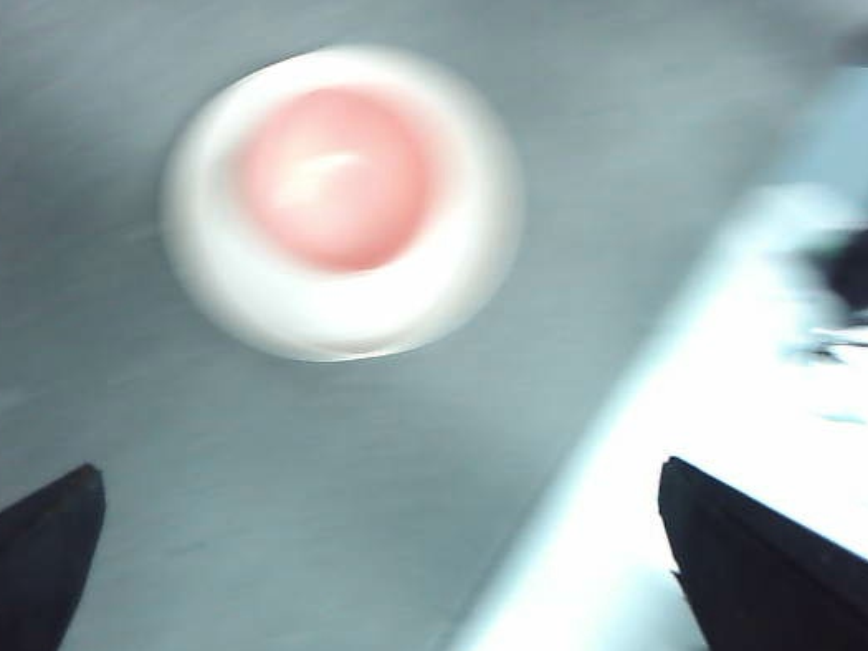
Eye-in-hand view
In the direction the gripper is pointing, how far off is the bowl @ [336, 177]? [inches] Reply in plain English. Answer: Depth-wise, along the approach, the bowl @ [336, 177] lies in front of the fingers by 14.8 in.
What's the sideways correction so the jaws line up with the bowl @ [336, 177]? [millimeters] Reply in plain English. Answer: The lateral move that lines the hand up with the bowl @ [336, 177] is 32 mm left.
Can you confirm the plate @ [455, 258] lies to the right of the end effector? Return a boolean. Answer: true
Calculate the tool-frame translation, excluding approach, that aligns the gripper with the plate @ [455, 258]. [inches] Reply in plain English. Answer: The alignment correction needed for the plate @ [455, 258] in the gripper's own frame is 1.7 in right and 2.7 in down.
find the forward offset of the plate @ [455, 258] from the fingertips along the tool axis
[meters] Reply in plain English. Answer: In the gripper's forward direction, the gap from the tips to the plate @ [455, 258] measures 0.350 m.
